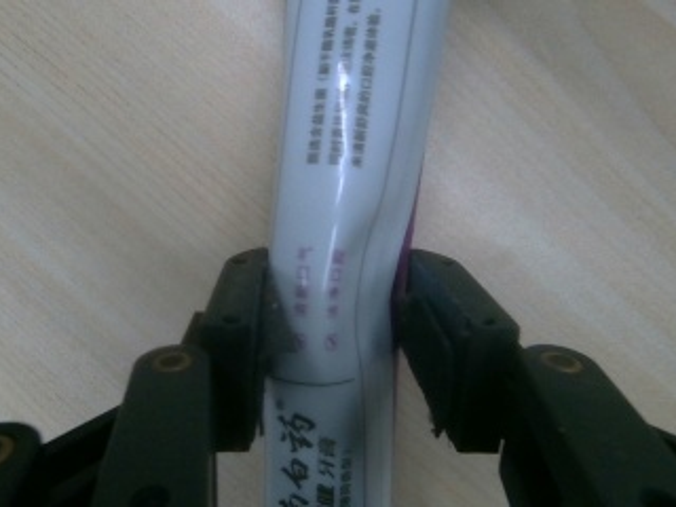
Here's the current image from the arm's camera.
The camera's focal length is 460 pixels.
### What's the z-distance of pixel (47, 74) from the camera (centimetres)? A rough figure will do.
~12 cm.

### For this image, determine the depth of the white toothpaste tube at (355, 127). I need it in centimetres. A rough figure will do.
~8 cm.

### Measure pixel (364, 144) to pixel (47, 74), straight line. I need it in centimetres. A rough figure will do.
~9 cm.

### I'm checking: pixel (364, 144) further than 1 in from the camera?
Yes.

